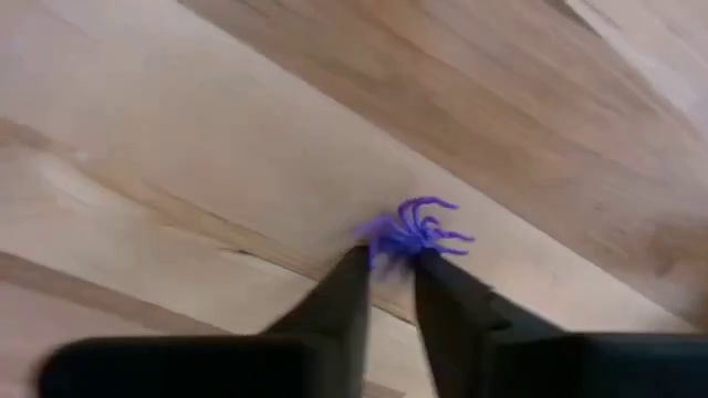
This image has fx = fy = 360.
1. Between the purple spider trinket at (412, 232) and point (453, 352), which is nearer the lens?
point (453, 352)
2. Can you tell how far point (464, 362) is from the camera? Give it in millimetres.
approx. 64mm
3. What depth does the camera see point (94, 304) at? Give it in millimetres.
approx. 112mm
4. which is nearer, point (125, 255) or point (58, 358)
point (58, 358)
5. Is point (20, 360) out past 76mm from the camera? Reply YES or NO.
YES
6. please estimate depth for point (325, 369)
Give it in millimetres.
approx. 38mm
